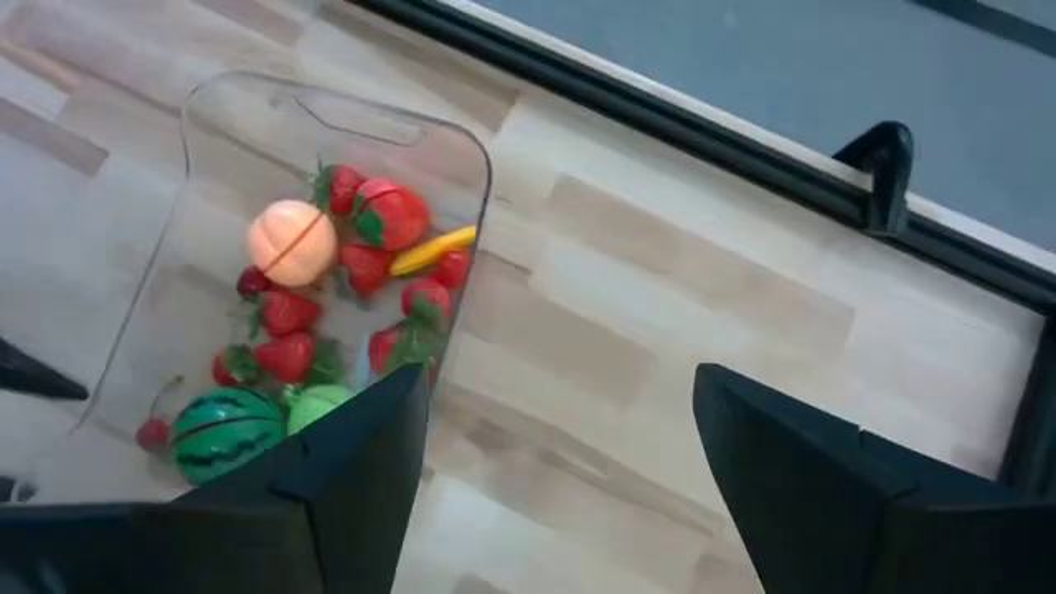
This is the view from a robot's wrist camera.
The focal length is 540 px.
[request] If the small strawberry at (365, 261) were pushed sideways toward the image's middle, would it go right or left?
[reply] right
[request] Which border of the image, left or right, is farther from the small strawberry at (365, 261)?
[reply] right
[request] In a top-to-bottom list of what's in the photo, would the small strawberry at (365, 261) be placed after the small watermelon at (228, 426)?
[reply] no
